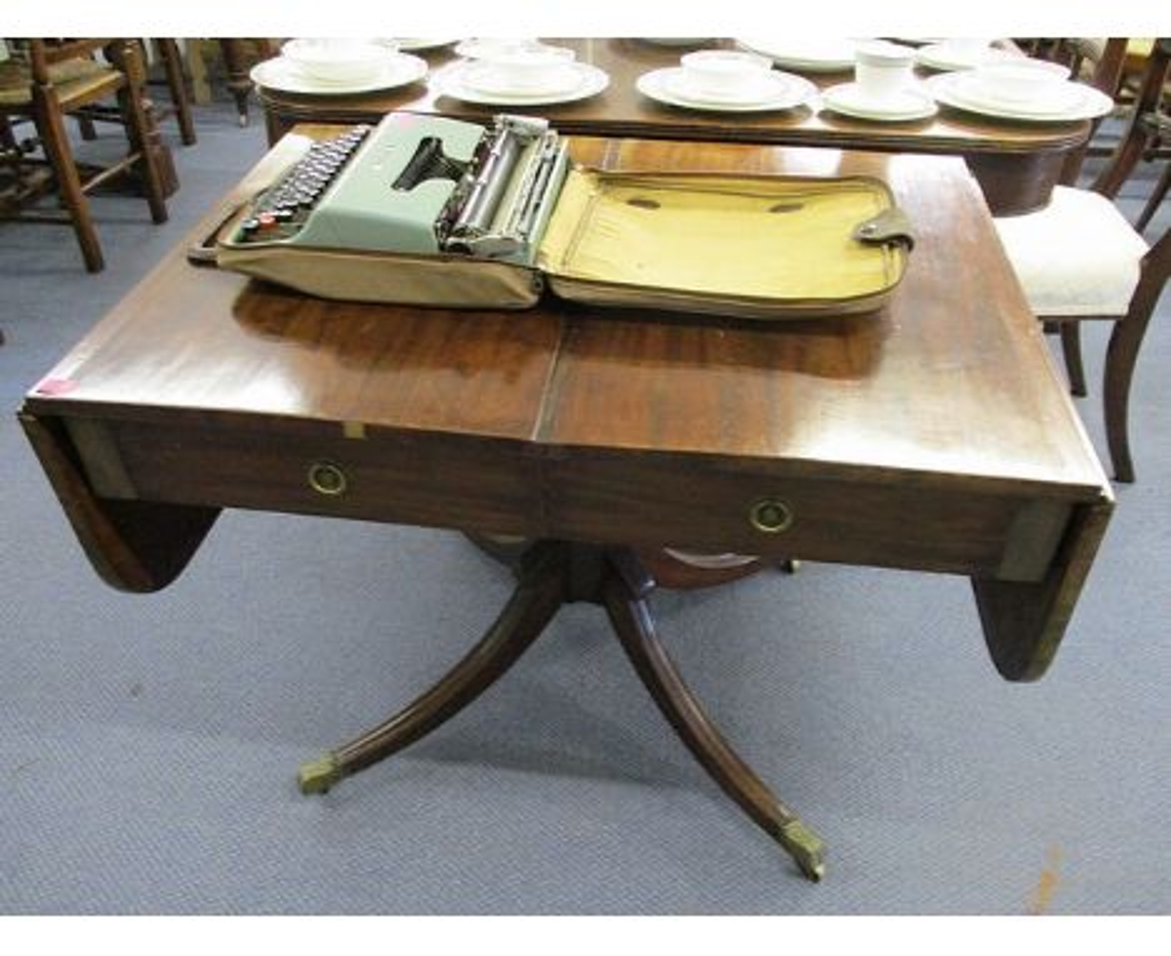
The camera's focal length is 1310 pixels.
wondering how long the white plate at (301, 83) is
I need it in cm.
Somewhere around 24.5 cm.
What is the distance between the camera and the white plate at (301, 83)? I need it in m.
I'd estimate 1.817 m.
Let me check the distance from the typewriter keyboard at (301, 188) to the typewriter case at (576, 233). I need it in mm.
Around 296 mm, point to point.
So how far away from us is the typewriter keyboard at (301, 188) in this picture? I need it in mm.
Close to 1379 mm.
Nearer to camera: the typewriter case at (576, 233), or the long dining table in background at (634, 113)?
That's the typewriter case.
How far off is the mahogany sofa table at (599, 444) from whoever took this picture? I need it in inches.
45.7 in, roughly.
